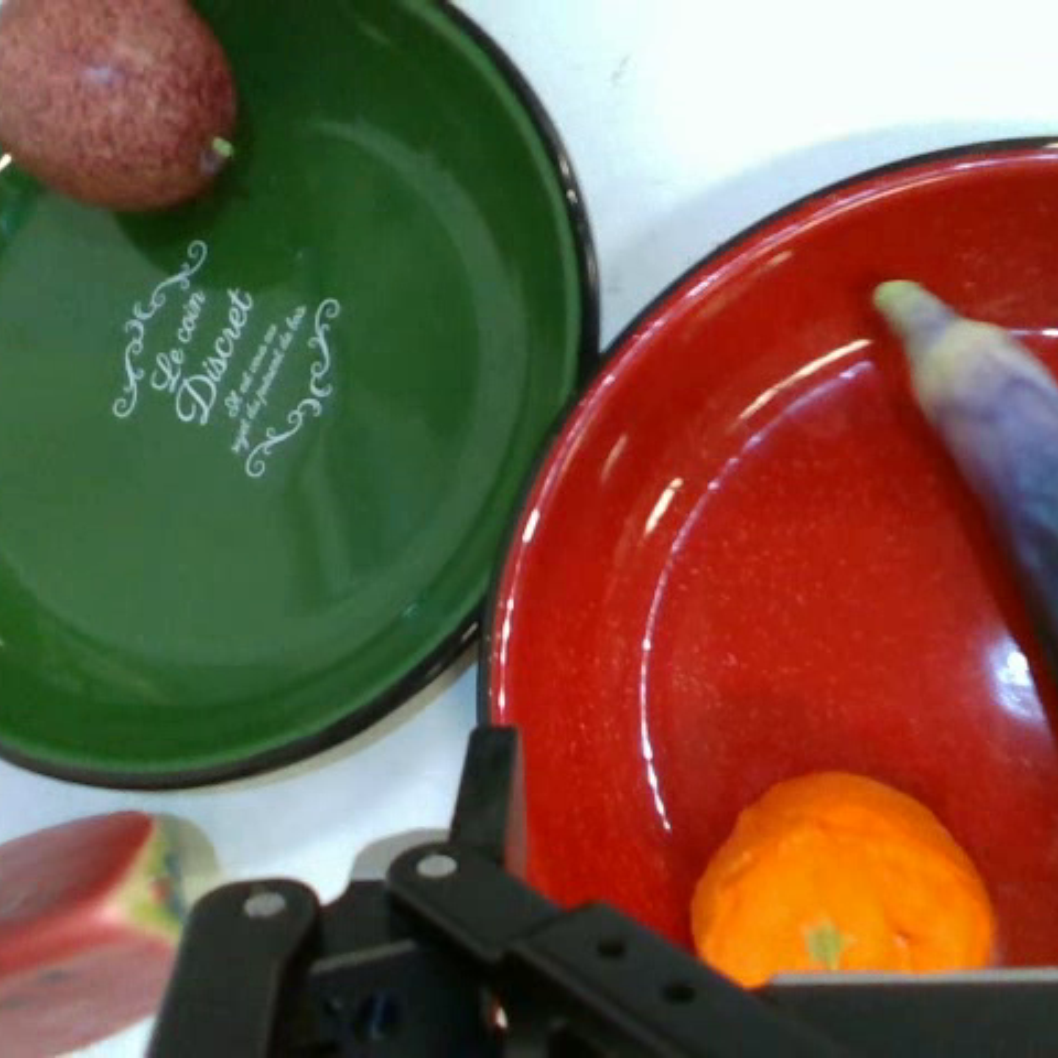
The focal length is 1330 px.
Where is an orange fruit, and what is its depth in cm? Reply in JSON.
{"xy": [843, 880], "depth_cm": 27.1}
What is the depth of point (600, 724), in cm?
33.0
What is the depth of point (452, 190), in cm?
35.8
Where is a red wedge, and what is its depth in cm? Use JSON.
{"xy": [14, 913], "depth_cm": 28.2}
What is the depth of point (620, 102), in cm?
36.0
